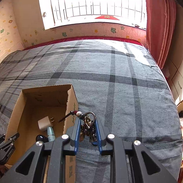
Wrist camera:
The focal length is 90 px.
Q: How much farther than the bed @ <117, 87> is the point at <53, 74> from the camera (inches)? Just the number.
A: 3.6
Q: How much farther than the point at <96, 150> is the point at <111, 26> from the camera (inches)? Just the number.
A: 25.9
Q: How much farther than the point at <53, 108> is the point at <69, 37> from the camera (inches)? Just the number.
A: 29.6
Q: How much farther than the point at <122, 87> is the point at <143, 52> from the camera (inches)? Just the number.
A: 8.0
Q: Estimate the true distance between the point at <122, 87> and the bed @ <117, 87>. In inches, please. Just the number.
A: 0.9
